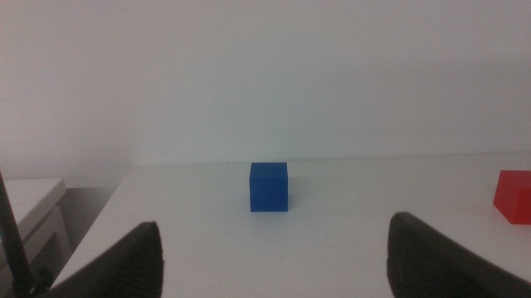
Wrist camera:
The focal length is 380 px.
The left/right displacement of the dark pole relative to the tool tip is 27.7 centimetres to the left.
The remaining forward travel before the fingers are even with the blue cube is 33.6 centimetres.
